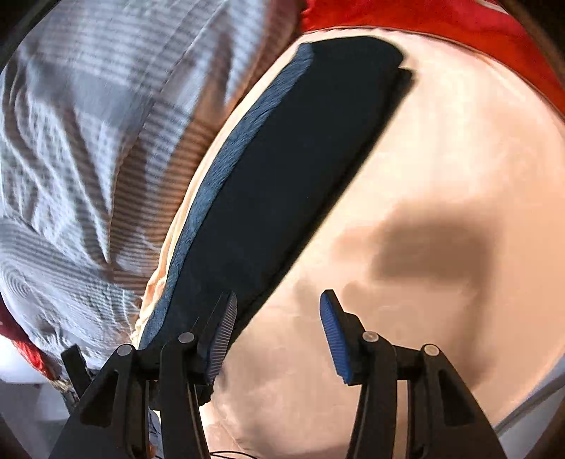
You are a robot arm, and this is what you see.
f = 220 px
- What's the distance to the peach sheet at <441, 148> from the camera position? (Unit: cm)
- The camera is 12.5 centimetres from the peach sheet at <441, 148>.
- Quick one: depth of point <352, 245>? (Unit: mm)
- 171 millimetres from the camera.
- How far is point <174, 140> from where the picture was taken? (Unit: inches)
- It's roughly 9.7 inches from the lens.
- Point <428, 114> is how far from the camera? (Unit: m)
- The camera is 0.129 metres from point <428, 114>.
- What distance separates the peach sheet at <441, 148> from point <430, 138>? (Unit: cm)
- My estimate is 1.2 centimetres.
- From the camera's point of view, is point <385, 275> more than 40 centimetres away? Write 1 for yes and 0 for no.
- 0
